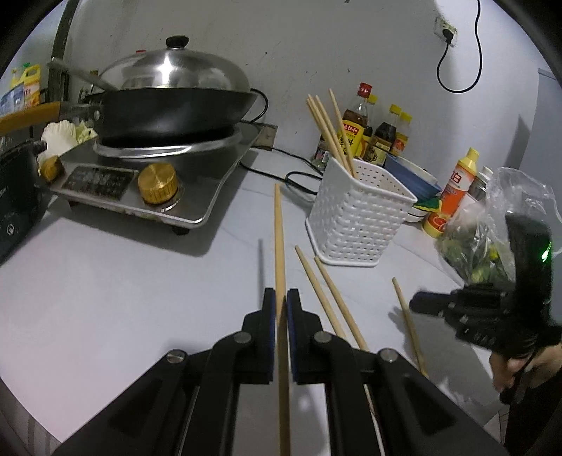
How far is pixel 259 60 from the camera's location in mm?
429

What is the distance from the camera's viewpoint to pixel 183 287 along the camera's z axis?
20.0 cm

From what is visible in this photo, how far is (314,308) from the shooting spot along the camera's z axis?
21.6 centimetres

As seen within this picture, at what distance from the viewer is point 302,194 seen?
0.41 metres

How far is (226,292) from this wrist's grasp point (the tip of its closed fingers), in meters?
0.10

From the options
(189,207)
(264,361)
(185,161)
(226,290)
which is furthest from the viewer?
(185,161)

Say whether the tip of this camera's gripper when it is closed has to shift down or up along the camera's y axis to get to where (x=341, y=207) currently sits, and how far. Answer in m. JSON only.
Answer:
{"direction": "up", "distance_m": 0.070}

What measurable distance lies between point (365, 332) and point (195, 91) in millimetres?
329

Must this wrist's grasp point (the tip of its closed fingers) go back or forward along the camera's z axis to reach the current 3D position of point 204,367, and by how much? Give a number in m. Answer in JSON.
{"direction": "back", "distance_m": 0.069}

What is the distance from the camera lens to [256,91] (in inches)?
19.18

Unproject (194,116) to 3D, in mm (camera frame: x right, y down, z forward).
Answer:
(-105, -154, 223)

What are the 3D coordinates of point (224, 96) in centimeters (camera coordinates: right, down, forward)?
(-6.8, -18.1, 22.3)

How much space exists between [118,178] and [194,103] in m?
0.13

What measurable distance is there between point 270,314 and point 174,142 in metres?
0.26

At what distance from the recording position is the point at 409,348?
0.19 meters

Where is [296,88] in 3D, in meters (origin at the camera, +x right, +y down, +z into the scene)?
(0.051, -0.410, 0.482)

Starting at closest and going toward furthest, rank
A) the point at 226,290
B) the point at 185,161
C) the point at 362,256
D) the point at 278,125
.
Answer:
the point at 226,290
the point at 185,161
the point at 362,256
the point at 278,125

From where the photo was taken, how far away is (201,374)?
0.06 m

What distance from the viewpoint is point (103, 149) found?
0.21m

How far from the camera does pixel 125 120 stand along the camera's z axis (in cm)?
18.1

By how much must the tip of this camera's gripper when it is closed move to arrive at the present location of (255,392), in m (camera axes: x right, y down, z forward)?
(-0.018, 0.087, 0.009)

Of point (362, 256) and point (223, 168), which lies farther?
point (362, 256)

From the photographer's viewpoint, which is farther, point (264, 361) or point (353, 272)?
point (353, 272)

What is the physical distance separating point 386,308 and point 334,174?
0.18 metres

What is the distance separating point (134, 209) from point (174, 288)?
0.294 ft

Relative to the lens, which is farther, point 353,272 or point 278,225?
point 353,272

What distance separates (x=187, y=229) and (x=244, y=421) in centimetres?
22.0
